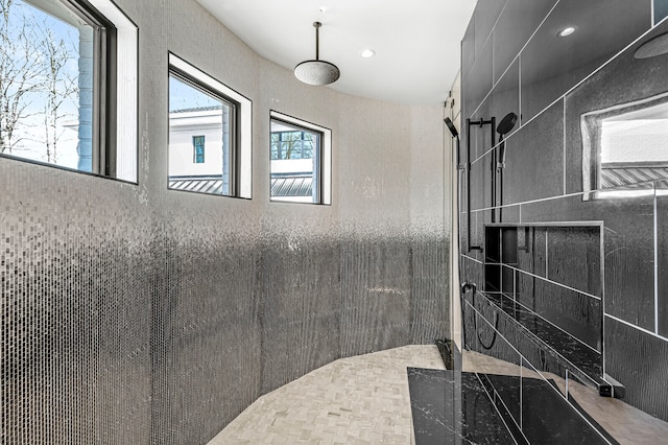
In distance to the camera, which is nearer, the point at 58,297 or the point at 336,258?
the point at 58,297

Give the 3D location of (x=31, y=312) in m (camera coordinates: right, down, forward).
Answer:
(-1.05, 0.31, 1.25)

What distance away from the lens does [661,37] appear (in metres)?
0.63

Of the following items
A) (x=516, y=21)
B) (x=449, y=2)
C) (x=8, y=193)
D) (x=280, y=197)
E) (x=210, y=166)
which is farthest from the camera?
(x=280, y=197)

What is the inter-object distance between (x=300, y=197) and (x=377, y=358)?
5.80 ft

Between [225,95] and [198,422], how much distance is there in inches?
85.6

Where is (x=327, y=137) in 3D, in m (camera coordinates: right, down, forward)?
(-0.07, -0.85, 3.58)

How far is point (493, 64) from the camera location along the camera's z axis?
1.75m

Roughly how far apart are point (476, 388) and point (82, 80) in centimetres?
225

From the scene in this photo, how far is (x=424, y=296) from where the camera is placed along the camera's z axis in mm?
3871

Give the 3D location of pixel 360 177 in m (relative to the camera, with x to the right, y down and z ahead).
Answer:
(0.28, -0.48, 3.79)

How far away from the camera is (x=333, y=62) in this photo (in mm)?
2955

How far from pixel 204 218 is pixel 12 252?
115cm

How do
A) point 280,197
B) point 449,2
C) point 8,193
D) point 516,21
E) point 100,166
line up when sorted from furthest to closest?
point 280,197, point 449,2, point 100,166, point 516,21, point 8,193

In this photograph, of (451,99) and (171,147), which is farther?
(451,99)

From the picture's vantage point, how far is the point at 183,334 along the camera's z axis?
83.0 inches

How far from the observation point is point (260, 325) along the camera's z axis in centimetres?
288

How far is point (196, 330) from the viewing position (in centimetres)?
221

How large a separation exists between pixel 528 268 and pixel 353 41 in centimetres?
205

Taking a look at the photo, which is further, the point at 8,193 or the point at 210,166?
the point at 210,166

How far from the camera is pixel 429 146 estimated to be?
394cm

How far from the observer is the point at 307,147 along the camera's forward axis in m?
3.48

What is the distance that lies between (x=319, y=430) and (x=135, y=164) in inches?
78.1
